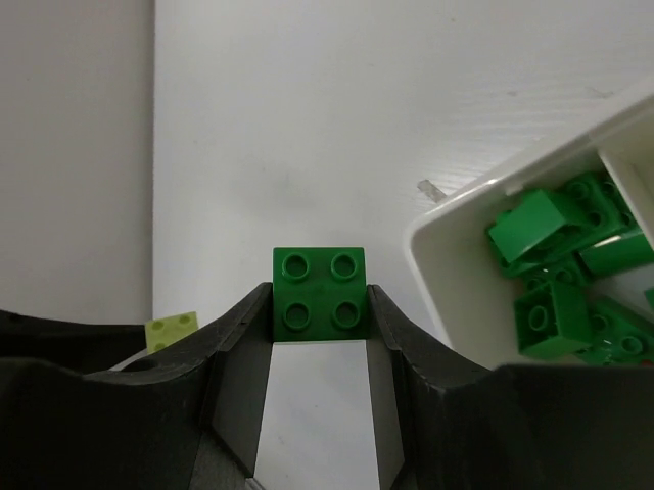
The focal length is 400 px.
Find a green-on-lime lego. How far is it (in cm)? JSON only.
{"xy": [167, 331], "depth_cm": 25.4}
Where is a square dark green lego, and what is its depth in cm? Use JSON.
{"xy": [319, 283], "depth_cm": 13.4}
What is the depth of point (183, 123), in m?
0.583
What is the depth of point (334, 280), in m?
0.135
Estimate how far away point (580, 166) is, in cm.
17.9
